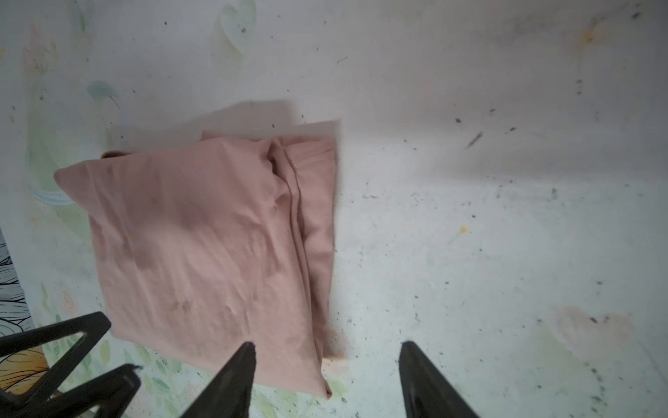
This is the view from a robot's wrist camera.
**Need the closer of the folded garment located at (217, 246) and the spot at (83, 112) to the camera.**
the folded garment located at (217, 246)

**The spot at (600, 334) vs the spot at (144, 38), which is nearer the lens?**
the spot at (600, 334)

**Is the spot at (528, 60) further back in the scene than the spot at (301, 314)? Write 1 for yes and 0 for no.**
0

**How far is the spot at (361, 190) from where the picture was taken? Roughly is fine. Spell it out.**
one hundred sixty-seven millimetres

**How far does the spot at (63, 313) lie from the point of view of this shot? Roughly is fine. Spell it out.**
four hundred seven millimetres

